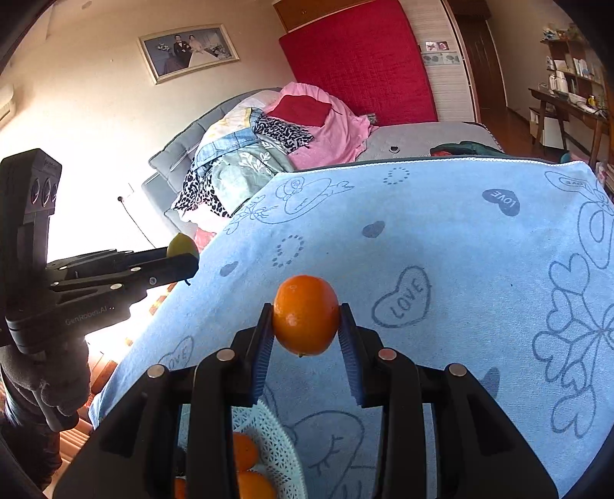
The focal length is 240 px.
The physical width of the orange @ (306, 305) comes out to 3.1 cm.
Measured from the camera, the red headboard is 209.0 cm away.
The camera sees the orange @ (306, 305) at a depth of 10.4 cm.
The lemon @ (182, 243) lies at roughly 16.2 cm from the camera.
